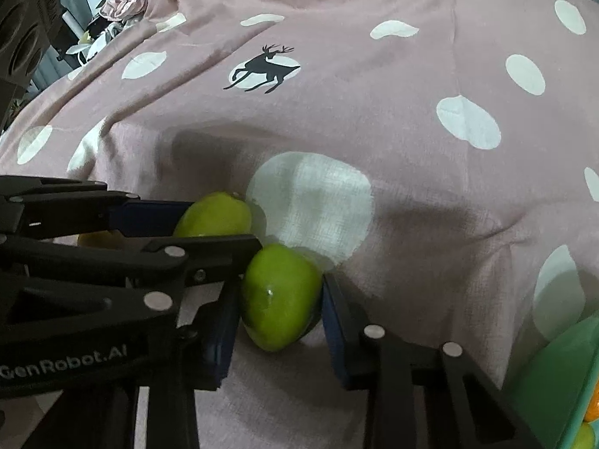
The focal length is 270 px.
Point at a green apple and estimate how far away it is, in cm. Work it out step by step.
Position in the image: (282, 285)
Edge pixels: (243, 282), (312, 316)
Size in pixels = √((312 − 243)² + (316 − 282)²) = 77 px
True size ≈ 3.1 cm
Distance from the camera = focal length × true size / size in pixels = 270 × 3.1 / 77 = 10.9 cm
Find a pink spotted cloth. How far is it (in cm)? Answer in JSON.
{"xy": [412, 107], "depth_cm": 19.0}
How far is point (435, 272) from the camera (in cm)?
10.5
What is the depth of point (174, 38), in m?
0.31
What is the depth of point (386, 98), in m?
0.20
